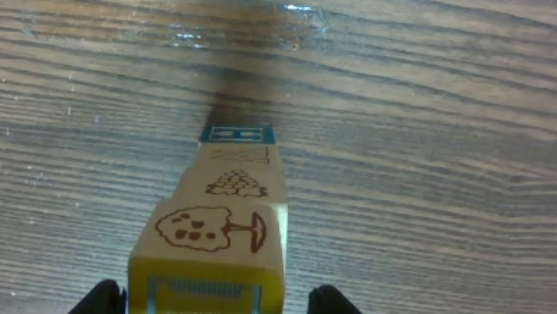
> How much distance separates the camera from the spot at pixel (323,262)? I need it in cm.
22.7
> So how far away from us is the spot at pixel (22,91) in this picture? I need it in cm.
19.7
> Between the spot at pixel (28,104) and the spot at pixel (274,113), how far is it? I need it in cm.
11.1
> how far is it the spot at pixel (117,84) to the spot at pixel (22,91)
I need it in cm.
4.4
